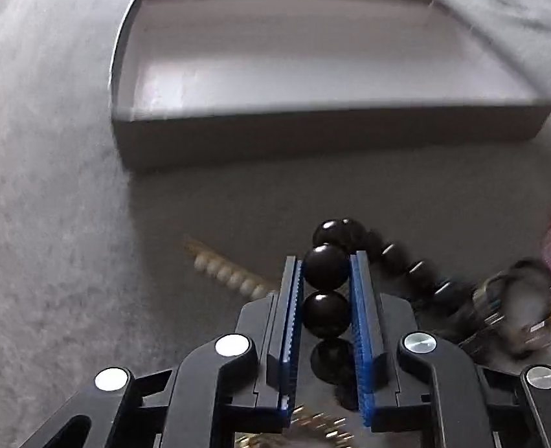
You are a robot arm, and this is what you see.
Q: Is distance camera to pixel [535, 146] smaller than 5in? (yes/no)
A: no
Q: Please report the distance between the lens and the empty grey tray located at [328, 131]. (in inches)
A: 7.9in
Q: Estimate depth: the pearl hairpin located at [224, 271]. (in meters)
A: 0.168m
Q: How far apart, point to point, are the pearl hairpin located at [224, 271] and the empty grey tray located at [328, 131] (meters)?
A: 0.090m
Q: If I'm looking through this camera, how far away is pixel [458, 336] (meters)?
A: 0.147m
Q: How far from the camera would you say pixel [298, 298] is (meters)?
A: 0.107m
